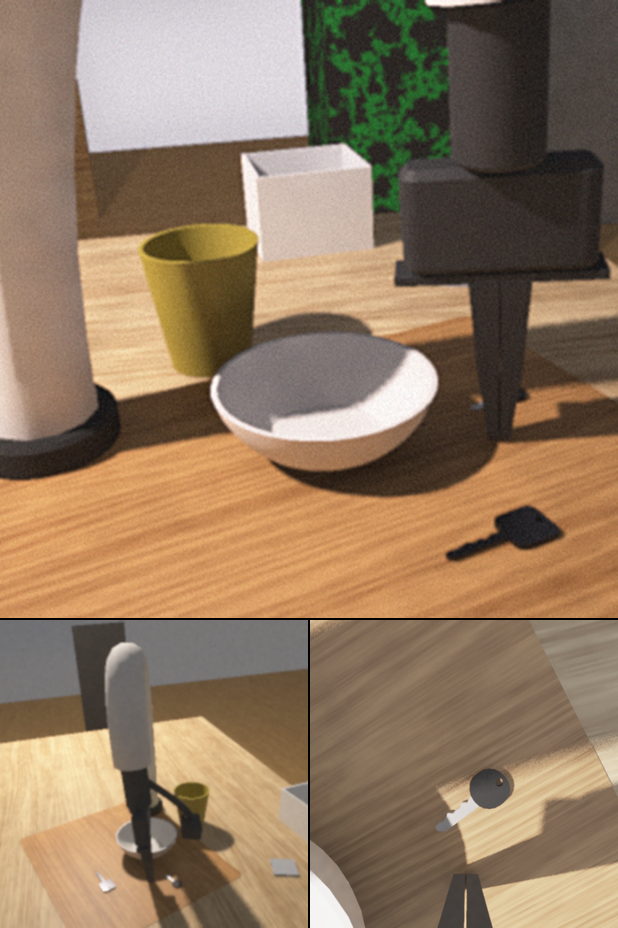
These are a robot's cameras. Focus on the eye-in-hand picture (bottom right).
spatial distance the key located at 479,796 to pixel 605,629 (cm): 9
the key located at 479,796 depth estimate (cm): 11
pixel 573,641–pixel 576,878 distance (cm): 12
